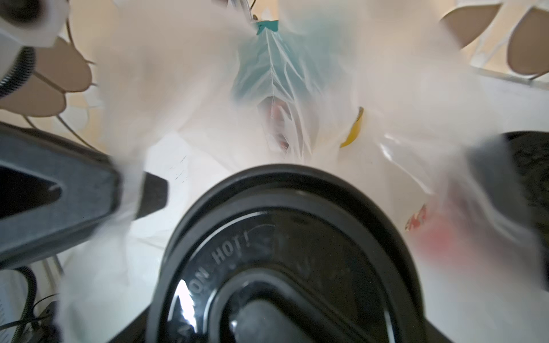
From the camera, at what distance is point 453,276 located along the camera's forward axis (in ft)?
0.773

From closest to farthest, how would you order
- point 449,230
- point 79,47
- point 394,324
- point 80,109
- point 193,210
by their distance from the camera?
point 394,324, point 193,210, point 449,230, point 79,47, point 80,109

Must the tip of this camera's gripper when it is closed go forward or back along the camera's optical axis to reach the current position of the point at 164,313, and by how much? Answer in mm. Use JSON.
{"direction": "back", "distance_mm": 32}

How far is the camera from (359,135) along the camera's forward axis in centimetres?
33.9

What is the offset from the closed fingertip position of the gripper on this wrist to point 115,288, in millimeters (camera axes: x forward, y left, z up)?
(233, 279, -141)

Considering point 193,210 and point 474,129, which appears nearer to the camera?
point 193,210

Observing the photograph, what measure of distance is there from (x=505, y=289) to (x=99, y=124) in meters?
0.765

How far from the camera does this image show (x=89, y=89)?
0.418 meters

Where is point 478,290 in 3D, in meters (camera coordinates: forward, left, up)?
(0.225, -0.235, -0.134)

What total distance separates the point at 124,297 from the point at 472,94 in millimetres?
669

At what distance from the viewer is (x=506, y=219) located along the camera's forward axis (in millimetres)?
246

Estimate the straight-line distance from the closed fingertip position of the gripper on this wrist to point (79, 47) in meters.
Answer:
0.557

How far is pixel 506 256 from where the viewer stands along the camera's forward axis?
0.232 meters

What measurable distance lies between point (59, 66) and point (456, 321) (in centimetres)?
73.3

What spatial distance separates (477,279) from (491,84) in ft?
1.007

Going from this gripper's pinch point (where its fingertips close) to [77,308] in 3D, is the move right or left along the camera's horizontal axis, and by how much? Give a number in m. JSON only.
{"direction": "left", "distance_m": 0.346}

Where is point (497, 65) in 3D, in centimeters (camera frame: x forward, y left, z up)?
(33.2, -37.9, 16.7)

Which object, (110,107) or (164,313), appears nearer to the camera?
(164,313)

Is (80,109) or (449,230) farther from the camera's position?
(80,109)

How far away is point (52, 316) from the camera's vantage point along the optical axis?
0.326m

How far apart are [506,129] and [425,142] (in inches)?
4.46

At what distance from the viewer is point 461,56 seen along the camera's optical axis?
35.2cm

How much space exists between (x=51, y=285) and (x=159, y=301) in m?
0.507

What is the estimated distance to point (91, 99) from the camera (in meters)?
0.428

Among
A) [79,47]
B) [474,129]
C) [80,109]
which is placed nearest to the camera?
[474,129]

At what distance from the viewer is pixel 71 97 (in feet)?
1.323

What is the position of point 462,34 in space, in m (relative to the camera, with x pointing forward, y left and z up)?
(0.329, -0.317, 0.215)
